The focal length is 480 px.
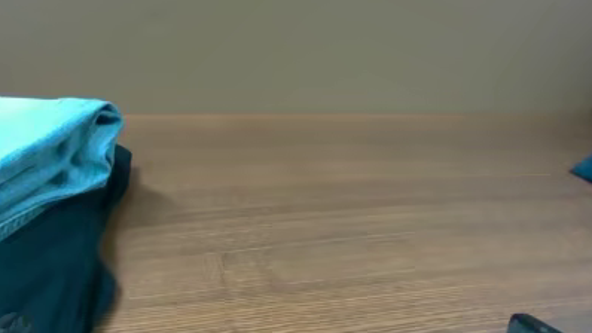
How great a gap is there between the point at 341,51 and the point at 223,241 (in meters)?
0.34

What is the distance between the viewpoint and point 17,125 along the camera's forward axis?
1.112 ft

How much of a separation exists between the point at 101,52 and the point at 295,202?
11.61 inches

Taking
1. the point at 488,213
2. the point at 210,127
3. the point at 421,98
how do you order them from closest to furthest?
the point at 488,213, the point at 210,127, the point at 421,98

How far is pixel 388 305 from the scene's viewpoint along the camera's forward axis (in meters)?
0.36

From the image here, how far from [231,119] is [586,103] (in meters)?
0.58

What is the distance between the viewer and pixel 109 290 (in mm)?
324

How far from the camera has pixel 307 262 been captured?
39.1 centimetres

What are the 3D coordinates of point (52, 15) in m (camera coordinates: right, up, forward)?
(-0.269, 0.167, 0.519)

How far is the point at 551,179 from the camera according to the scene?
22.85 inches

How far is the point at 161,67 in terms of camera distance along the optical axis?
0.58m

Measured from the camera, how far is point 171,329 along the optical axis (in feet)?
1.03

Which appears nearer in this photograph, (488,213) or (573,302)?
(573,302)

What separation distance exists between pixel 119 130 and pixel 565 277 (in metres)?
0.39

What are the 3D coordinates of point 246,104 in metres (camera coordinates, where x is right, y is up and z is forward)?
(-0.067, 0.081, 0.637)

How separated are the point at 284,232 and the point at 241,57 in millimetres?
271

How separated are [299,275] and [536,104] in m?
0.57

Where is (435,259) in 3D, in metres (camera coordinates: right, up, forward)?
(0.117, -0.079, 0.415)

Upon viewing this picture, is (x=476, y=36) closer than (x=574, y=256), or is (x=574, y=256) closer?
(x=574, y=256)

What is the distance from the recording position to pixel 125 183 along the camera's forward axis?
0.44 m

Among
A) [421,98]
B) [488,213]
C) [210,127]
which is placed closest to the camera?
[488,213]

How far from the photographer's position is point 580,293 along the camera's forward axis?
15.80 inches

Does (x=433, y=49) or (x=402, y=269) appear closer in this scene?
(x=402, y=269)
